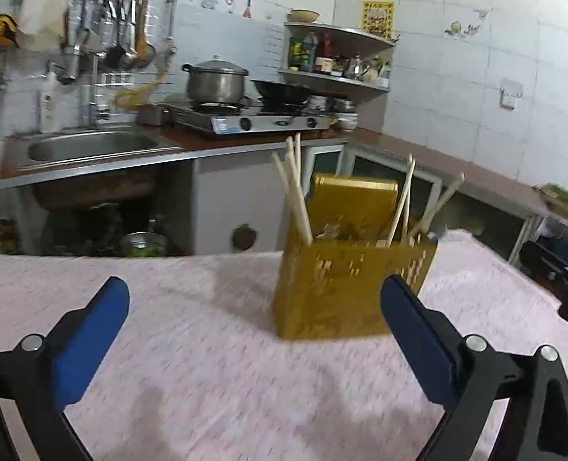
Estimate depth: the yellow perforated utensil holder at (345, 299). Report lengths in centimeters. 31 cm.
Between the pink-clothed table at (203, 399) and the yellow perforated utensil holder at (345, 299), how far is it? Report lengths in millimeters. 170 mm.
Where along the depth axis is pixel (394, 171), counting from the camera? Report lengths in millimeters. 1447 mm.
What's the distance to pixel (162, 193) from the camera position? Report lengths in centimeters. 115 cm.
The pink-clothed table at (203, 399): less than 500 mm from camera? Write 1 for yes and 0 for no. 1
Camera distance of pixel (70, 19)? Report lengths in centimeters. 77 cm.
